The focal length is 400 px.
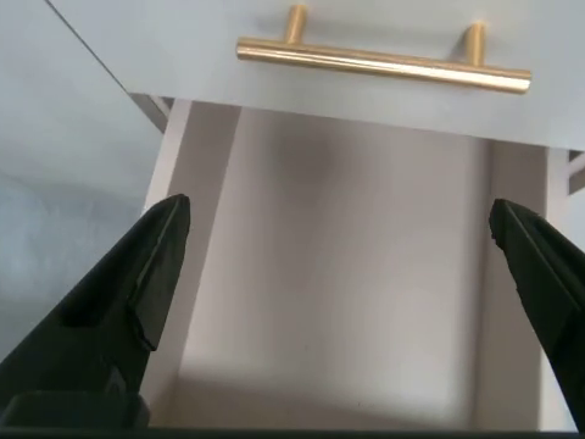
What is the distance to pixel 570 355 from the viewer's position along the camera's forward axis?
8.5cm

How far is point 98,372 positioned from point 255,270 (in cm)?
37.7

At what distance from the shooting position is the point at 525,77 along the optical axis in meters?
0.180

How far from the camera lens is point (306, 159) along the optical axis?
472 millimetres

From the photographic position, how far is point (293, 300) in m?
0.440

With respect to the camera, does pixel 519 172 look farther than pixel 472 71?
Yes

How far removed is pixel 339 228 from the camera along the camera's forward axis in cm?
45.0

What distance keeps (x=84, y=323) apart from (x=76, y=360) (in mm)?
11

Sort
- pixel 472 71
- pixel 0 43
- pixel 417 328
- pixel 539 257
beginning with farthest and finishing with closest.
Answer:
pixel 417 328
pixel 0 43
pixel 472 71
pixel 539 257

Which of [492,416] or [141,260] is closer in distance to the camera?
[141,260]

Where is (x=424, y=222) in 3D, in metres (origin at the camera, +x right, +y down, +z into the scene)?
(0.148, 0.003, 0.437)

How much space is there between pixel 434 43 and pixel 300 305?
0.310 meters

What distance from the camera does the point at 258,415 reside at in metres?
0.425

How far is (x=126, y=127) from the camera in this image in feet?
1.196

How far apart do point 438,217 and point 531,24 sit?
0.283 m

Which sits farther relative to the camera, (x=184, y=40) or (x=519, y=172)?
(x=519, y=172)

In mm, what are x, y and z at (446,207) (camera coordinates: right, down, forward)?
(173, -13, 437)

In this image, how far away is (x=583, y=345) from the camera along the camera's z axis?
0.080 meters

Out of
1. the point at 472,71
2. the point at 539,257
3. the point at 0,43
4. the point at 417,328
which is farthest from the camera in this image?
the point at 417,328

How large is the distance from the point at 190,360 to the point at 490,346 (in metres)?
0.307

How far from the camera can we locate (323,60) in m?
0.196

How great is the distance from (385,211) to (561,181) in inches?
7.06

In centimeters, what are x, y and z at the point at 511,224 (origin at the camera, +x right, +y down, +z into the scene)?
(6.3, 0.2, 11.2)
